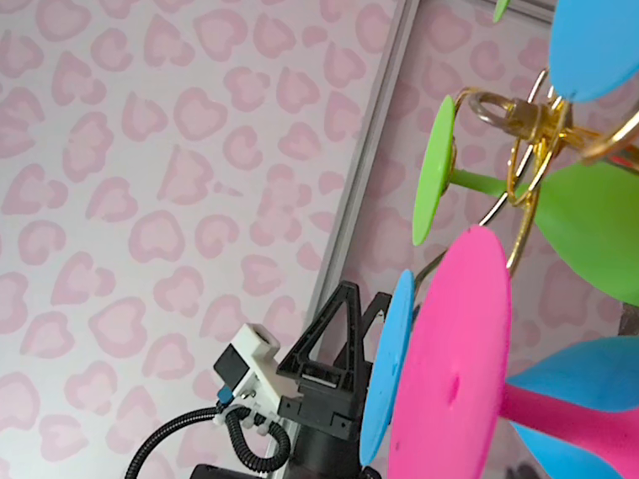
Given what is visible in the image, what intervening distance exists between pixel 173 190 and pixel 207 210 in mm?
54

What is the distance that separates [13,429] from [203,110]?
448 mm

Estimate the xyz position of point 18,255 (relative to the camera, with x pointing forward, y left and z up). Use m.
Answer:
(0.824, 0.386, -0.014)

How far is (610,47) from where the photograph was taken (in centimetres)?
8.9

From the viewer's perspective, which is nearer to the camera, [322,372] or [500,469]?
[322,372]

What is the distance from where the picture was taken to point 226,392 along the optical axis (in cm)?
50.8

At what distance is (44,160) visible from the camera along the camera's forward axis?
829mm

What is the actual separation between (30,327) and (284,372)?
1.703 ft

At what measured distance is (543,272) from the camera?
0.789 metres

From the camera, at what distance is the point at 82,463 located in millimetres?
804

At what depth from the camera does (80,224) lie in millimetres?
822

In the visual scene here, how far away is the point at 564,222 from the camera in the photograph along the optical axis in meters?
0.276

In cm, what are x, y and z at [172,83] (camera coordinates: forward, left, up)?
(82.5, 20.2, 21.0)

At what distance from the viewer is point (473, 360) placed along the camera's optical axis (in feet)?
0.413

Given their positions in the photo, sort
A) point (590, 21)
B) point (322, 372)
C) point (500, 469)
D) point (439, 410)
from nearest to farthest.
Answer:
point (590, 21) < point (439, 410) < point (322, 372) < point (500, 469)

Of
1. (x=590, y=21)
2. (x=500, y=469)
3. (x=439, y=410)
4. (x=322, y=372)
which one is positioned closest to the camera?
(x=590, y=21)

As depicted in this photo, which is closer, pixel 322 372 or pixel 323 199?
pixel 322 372

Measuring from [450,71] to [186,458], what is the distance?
0.614 m

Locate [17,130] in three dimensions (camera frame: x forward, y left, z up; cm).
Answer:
(83.4, 40.2, 14.5)

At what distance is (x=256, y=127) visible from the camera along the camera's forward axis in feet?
2.680

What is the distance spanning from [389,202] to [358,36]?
236 millimetres

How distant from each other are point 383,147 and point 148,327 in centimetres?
39.0

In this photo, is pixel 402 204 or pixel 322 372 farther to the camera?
pixel 402 204
